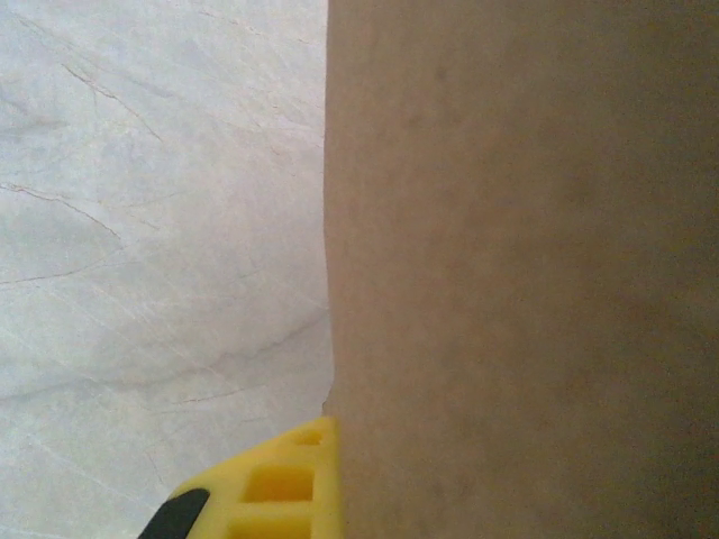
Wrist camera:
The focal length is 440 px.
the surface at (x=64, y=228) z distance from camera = 18.6 cm
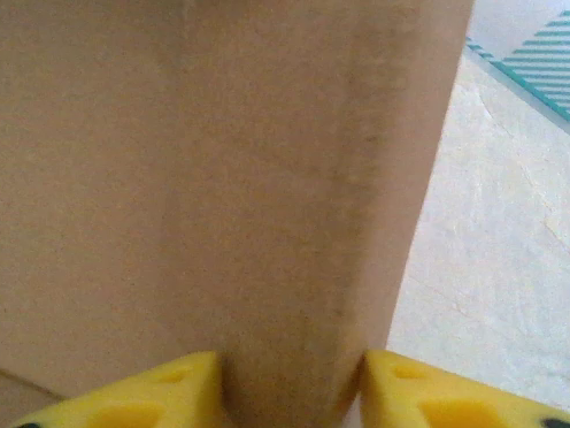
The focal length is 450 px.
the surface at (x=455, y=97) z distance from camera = 36.9 cm
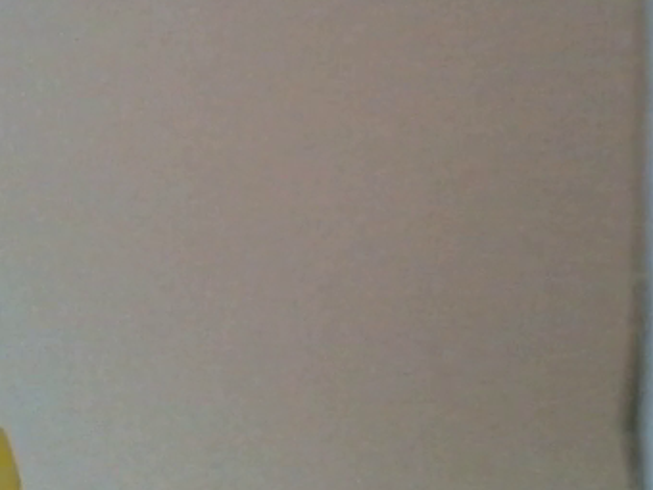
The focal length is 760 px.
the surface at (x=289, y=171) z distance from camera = 19.7 cm
